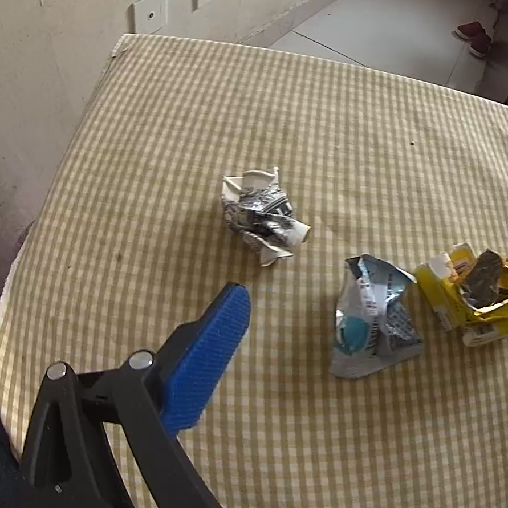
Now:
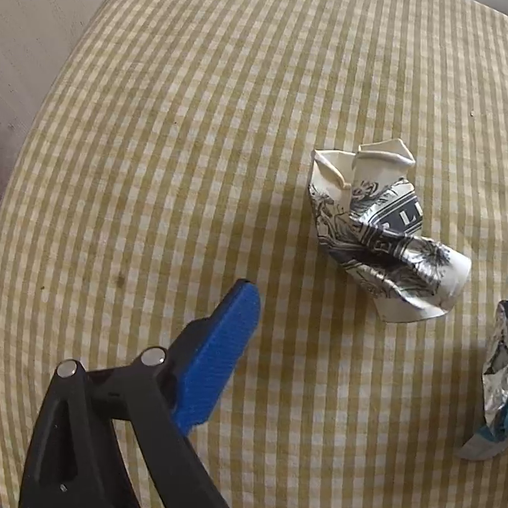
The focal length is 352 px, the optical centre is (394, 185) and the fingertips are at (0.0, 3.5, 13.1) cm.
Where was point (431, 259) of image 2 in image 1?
[283, 226]
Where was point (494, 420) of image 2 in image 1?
[339, 334]
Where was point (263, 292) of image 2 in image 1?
[199, 259]
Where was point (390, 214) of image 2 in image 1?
[271, 209]
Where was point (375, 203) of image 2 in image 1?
[256, 201]
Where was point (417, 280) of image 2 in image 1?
[278, 240]
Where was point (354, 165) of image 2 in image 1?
[242, 179]
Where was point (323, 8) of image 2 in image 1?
[237, 90]
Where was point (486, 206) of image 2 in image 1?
[344, 206]
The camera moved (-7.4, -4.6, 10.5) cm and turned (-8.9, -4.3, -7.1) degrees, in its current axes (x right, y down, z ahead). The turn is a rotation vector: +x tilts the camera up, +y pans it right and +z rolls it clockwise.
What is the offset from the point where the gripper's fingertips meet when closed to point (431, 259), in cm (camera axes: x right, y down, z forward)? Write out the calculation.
Match in image 1: (283, 226)
Lens distortion: small
Corrected for the turn = (283, 226) rotated by (8.9, 4.3, 7.1) degrees = (311, 159)
Parallax in x = 311 - 431 = -120 px
Pixels from centre = 311 - 394 = -83 px
Depth = (focal length * move right - pixels from centre * move ahead) / parallax = (352 * (-7.4) - (-83) * 10.5) / (-120) = (-2604.8 - (-871.5)) / (-120) = -1733.3 / (-120) = 14.4 cm
Right of the camera = (x - centre x) * depth / focal length = (431 - 394) * 14.4 / 352 = 1.5 cm
Down from the camera = (y - centre y) * depth / focal length = (259 - 185) * 14.4 / 352 = 3.0 cm
Offset = (right, down, depth) - fingertips = (1.5, 3.0, 14.4) - (0.0, 3.5, 13.1) = (1.5, -0.5, 1.3) cm
Between the fingers? maybe
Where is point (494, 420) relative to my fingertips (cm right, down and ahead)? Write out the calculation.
Match in image 1: (339, 334)
Lens distortion: too large to triangulate
Depth by eye ~ 12.8 cm
Right of the camera ~ 4.5 cm
Down from the camera ~ 10.6 cm
Offset = (right, down, depth) - fingertips = (4.5, 10.6, 12.8) - (0.0, 3.5, 13.1) = (4.5, 7.1, -0.3) cm
Between the fingers? no
